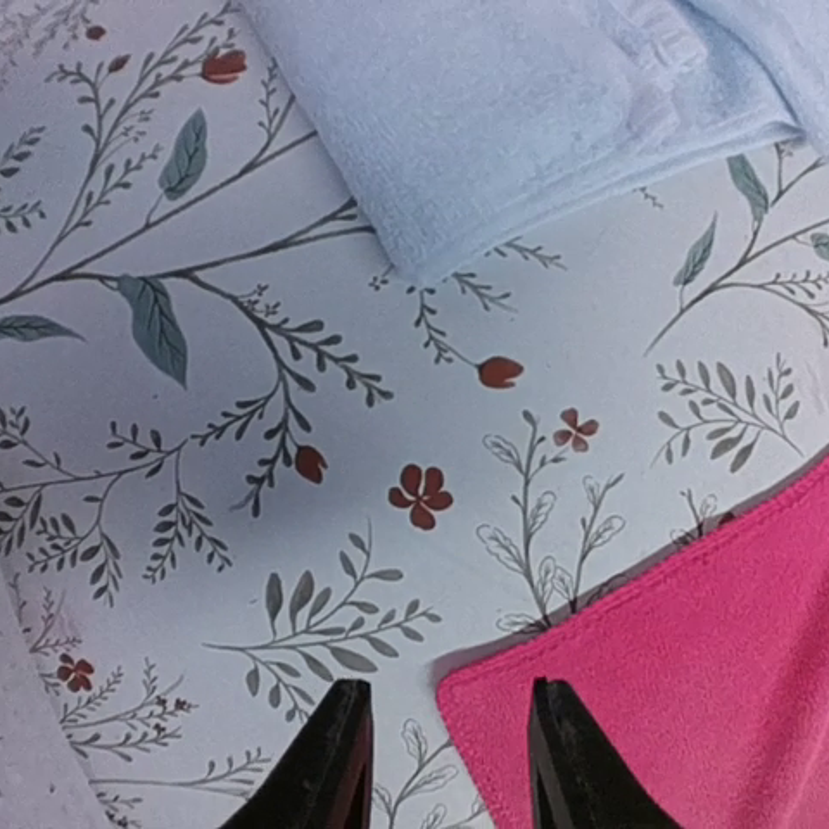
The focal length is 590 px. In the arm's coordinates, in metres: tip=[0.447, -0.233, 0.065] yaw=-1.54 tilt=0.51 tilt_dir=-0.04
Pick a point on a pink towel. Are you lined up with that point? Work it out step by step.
Pink towel: at (802, 674)
Going straight down, the gripper lands at: (441, 609)
Gap right in the image ≈ 0.119 m
Gap up in the image ≈ -0.033 m
Image right, in the arm's axes = (cos(yaw), sin(yaw)) = (cos(-1.54), sin(-1.54)) = (0.031, -1.000)
Image up, in the arm's axes = (-sin(yaw), cos(yaw)) = (1.000, 0.031)
Move = gap right × image right + gap up × image up = 0.119 × (0.031, -1.000) + (-0.033) × (1.000, 0.031) = (-0.029, -0.120) m
Goal = tip + move = (0.447, -0.233) + (-0.029, -0.120) = (0.418, -0.353) m
Distance to move = √((-0.029)² + (-0.120)²) = 0.123 m
Lined up (within 0.02 m)? 0.123 ≥ 0.02, so no
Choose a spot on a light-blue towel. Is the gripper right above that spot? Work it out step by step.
Light-blue towel: at (475, 120)
Going straight down, the gripper lands at: (441, 609)
Gap right in the image ≈ 0.008 m
Gap up in the image ≈ 0.126 m
Image right, in the arm's axes = (cos(yaw), sin(yaw)) = (cos(-1.54), sin(-1.54)) = (0.031, -1.000)
Image up, in the arm's axes = (-sin(yaw), cos(yaw)) = (1.000, 0.031)
Move = gap right × image right + gap up × image up = 0.008 × (0.031, -1.000) + 0.126 × (1.000, 0.031) = (0.126, -0.004) m
Goal = tip + move = (0.447, -0.233) + (0.126, -0.004) = (0.573, -0.237) m
Distance to move = √(0.126² + (-0.004)²) = 0.126 m
Lined up (within 0.02 m)? 0.126 ≥ 0.02, so no
